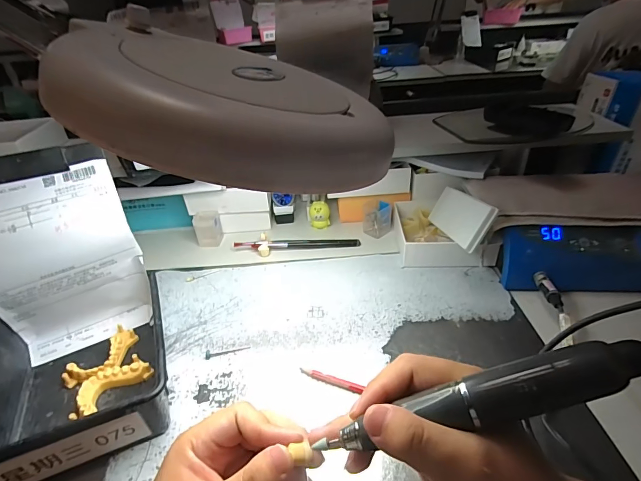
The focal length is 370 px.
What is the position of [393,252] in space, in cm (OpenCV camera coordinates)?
(10.7, 1.8, 54.2)

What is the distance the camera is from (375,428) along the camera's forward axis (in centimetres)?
18.8

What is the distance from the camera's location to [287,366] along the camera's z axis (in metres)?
0.386

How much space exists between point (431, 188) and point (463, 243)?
0.158 m

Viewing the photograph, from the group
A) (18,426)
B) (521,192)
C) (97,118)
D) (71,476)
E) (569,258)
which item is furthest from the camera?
(521,192)

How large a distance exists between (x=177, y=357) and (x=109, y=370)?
6.5 centimetres

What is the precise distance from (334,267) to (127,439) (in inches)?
12.13

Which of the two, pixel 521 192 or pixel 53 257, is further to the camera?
pixel 521 192

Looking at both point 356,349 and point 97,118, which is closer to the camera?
point 97,118

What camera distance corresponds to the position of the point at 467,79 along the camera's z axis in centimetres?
170.7

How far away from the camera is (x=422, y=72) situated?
1.655 meters

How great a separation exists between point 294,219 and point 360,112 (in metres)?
0.405

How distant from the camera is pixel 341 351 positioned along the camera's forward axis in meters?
0.398

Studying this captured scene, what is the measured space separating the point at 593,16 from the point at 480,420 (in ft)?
5.388

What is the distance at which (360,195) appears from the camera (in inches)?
23.79

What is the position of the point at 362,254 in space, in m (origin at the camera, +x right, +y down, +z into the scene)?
(0.063, 0.021, 0.547)

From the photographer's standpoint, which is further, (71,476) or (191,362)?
(191,362)

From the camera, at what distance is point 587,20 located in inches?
50.83

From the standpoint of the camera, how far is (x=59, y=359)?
0.414 meters

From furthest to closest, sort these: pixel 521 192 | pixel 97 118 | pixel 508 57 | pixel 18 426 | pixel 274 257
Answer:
pixel 508 57, pixel 274 257, pixel 521 192, pixel 18 426, pixel 97 118

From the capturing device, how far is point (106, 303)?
432mm

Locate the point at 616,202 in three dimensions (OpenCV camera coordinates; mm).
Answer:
(381, -49, 472)

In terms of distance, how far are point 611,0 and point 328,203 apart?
4.716 ft
